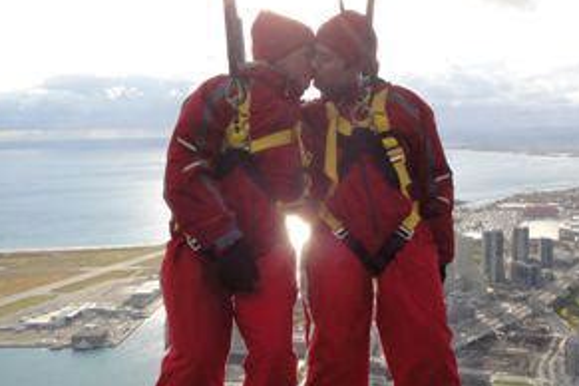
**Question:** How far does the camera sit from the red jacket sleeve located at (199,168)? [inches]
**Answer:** 125.0 in

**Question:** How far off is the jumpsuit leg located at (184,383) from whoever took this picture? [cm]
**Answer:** 305.3 cm

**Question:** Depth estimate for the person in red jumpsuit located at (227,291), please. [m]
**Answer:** 3.247 m

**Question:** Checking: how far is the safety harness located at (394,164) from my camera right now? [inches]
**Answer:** 130.4 in

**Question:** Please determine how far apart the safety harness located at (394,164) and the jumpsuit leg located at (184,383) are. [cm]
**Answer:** 99.9 cm

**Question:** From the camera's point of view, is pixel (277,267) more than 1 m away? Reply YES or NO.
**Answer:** YES

